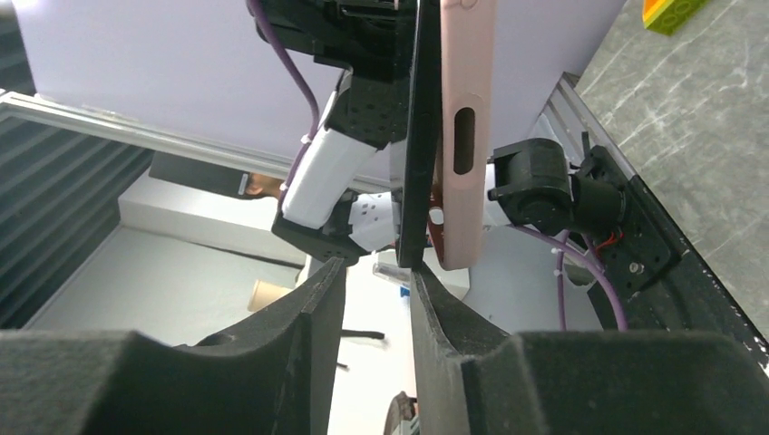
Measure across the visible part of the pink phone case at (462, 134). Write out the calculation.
Actual span ≈ 1.3 cm
Endpoints: (442, 134), (489, 135)
Span in the image = √((489 - 442)² + (135 - 134)²) = 47 px
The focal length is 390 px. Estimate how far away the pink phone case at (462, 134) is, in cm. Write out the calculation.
Depth = focal length × actual span / span in the image = 390 × 1.3 / 47 = 10.8 cm
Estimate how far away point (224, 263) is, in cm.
330.5
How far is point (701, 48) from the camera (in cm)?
38.3
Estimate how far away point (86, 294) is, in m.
2.838
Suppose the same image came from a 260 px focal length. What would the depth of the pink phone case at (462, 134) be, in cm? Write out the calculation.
Depth = focal length × actual span / span in the image = 260 × 1.3 / 47 = 7.2 cm
